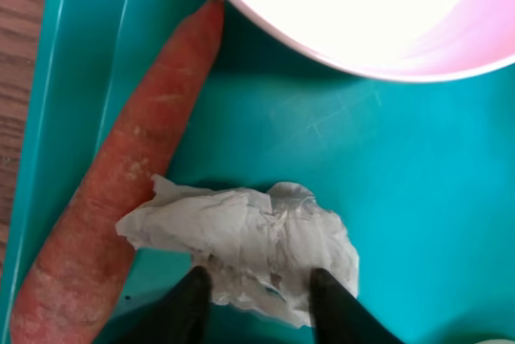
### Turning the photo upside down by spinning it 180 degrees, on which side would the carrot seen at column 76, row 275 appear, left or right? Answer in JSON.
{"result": "right"}

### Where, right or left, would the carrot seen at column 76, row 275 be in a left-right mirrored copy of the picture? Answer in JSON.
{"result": "right"}

